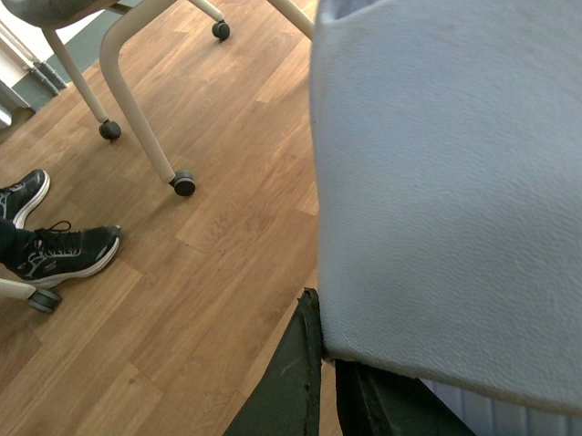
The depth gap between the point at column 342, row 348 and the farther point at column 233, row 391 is 520 millimeters.
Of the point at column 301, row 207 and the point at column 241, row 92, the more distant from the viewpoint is the point at column 241, row 92.
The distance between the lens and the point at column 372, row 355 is 68 millimeters.
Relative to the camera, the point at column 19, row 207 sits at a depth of 1051 millimeters.
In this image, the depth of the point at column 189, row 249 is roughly 795 millimeters.
